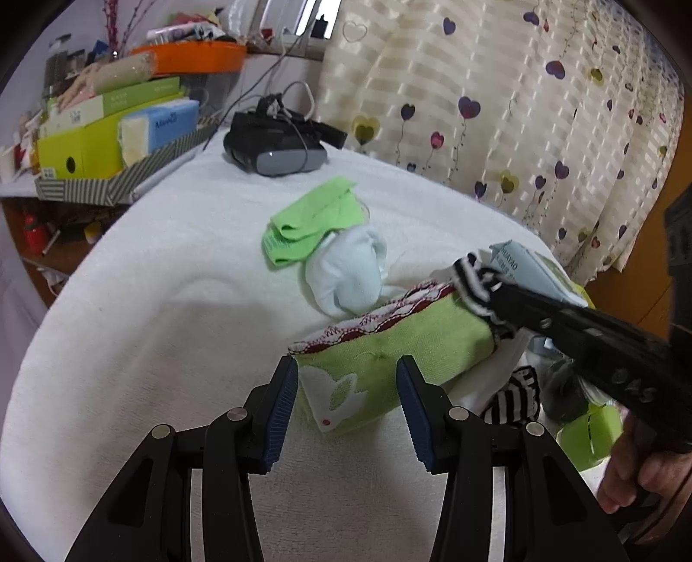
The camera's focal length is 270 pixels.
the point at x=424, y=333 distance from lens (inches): 5
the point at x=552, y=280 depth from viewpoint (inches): 9
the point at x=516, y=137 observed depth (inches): 21
